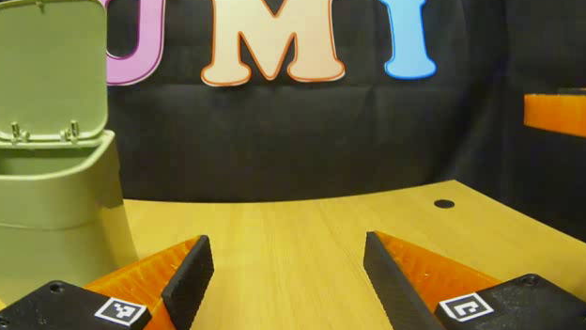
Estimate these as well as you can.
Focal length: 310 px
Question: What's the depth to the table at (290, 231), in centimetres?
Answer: 62.8 cm

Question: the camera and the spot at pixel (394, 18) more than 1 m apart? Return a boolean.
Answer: false

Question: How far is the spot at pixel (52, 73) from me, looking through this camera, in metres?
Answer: 0.269 m

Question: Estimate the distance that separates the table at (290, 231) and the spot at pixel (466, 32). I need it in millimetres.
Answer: 757 mm

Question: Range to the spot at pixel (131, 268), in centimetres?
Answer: 10.9 cm

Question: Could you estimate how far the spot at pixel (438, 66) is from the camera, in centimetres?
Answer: 70.8 cm

